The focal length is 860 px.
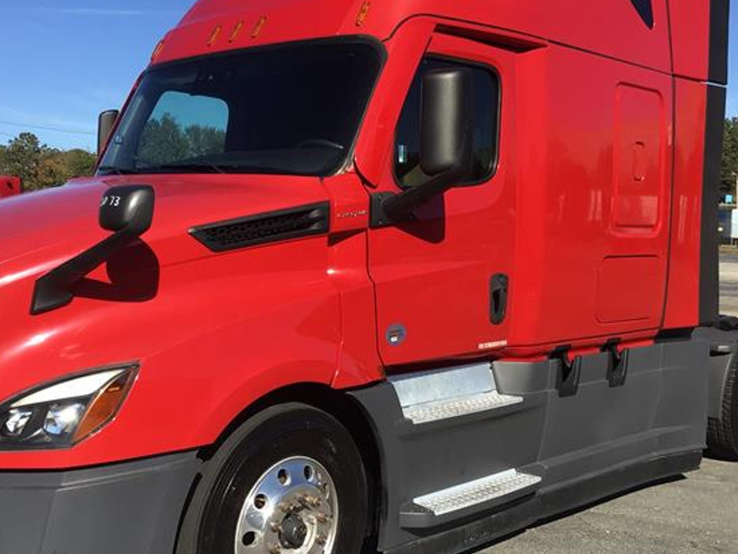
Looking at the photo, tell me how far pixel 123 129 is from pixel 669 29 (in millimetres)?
3361

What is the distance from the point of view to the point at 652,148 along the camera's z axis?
17.1ft

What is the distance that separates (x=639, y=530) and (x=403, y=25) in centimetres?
304

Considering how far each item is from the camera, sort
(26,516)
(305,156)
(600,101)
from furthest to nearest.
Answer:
1. (600,101)
2. (305,156)
3. (26,516)

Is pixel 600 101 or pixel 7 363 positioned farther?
pixel 600 101

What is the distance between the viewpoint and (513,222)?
14.2ft

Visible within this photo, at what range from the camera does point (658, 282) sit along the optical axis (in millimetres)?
5343

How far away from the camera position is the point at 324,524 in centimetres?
350

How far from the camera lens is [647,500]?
5.48 m

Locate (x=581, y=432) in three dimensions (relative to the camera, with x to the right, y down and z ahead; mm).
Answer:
(1153, 846, 4800)

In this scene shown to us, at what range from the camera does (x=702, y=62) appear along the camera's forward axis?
18.5 feet

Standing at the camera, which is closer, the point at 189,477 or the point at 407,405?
the point at 189,477

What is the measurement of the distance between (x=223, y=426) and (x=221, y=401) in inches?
3.8

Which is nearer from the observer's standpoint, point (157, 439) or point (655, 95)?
point (157, 439)

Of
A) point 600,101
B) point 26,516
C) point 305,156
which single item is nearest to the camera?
point 26,516

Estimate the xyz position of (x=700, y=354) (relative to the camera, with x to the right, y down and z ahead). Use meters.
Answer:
(2.16, 0.51, 5.78)

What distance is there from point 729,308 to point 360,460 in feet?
45.4

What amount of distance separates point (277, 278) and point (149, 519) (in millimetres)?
998

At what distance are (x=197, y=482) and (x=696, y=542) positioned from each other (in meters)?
2.96

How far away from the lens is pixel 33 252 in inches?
115

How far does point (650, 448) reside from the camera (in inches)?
209

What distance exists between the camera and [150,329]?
2924mm

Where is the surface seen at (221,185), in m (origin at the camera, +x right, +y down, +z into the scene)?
(-0.62, -0.38, 3.57)
